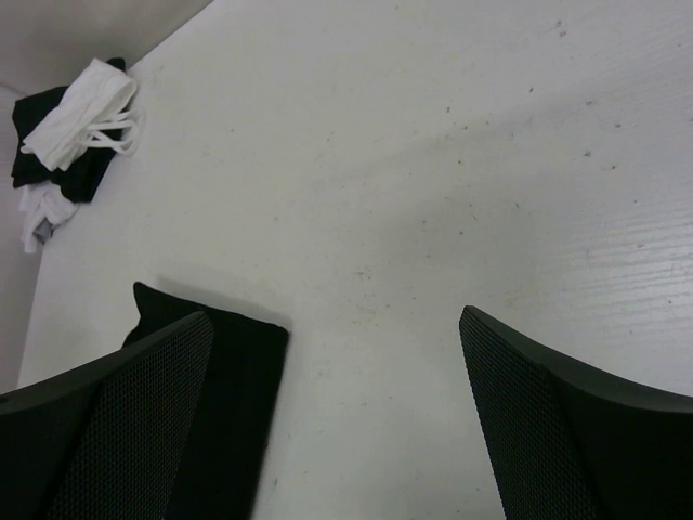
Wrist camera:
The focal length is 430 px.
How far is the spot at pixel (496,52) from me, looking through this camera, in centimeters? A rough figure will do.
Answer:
It's about 27cm away.
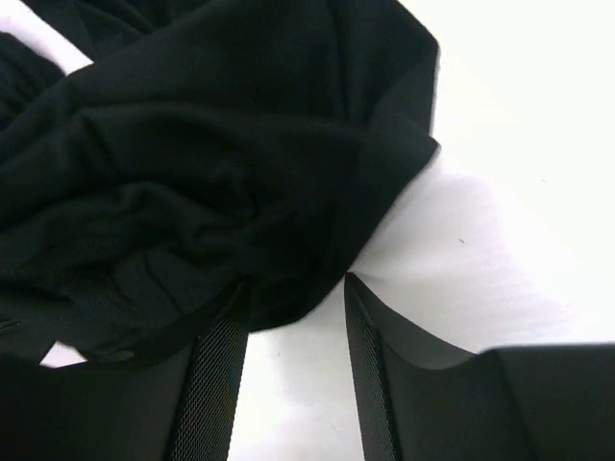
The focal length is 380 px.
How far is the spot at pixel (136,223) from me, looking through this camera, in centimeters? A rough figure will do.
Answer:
It's about 16cm away.
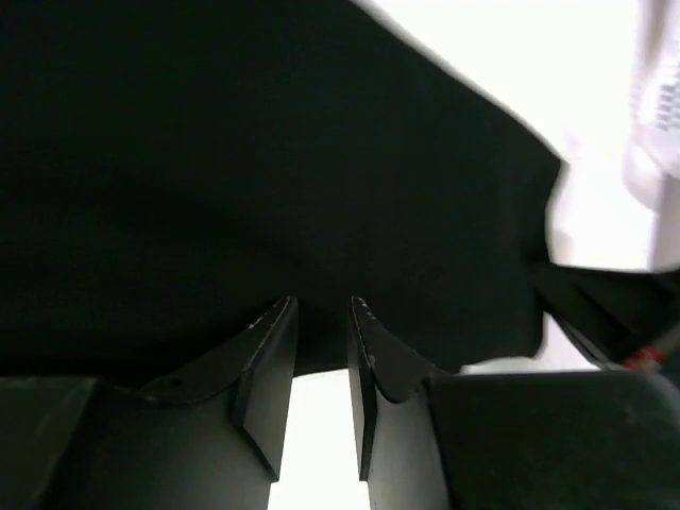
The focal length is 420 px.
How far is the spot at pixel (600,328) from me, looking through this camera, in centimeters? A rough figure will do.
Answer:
It's about 27cm away.
